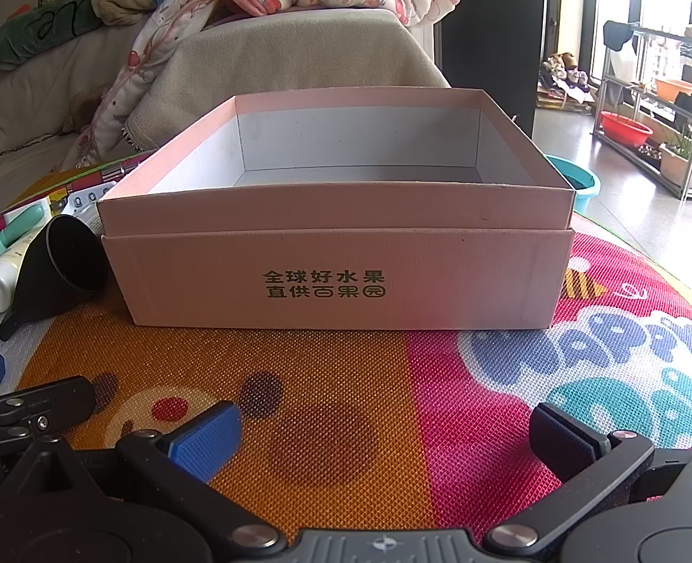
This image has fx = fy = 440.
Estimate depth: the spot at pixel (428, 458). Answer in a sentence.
That's 136 mm.
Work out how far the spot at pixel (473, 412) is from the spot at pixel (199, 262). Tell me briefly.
Close to 122 mm.
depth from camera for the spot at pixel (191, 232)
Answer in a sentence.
Its depth is about 167 mm.
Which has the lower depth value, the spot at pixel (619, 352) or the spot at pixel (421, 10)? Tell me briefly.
The spot at pixel (619, 352), by the look of it.
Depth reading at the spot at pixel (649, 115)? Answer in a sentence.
That's 1998 mm.
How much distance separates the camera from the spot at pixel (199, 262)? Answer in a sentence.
I'd estimate 174 mm.
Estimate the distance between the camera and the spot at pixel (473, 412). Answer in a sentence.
I'd estimate 150 mm.
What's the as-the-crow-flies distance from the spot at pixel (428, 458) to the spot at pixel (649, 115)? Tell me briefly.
~2751 mm
